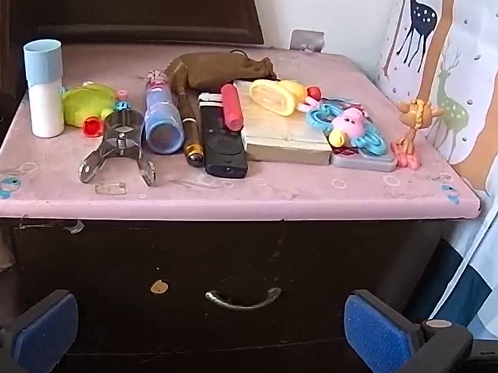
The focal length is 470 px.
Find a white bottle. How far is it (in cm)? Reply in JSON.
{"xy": [44, 88], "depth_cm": 41.1}
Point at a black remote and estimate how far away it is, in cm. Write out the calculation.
Pixel: (223, 142)
Endpoints: (201, 137), (241, 133)
Size in the image = √((241 − 201)² + (137 − 133)²) = 40 px
Actual size ≈ 3.9 cm
Distance = focal length × actual size ÷ size in the image = 470 × 3.9 ÷ 40 = 45.8 cm
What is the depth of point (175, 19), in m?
0.66
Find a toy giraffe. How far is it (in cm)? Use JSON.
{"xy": [412, 132], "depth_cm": 46.0}
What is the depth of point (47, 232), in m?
0.39
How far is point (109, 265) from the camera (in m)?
0.42
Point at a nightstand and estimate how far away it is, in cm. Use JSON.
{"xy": [217, 260], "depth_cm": 43.4}
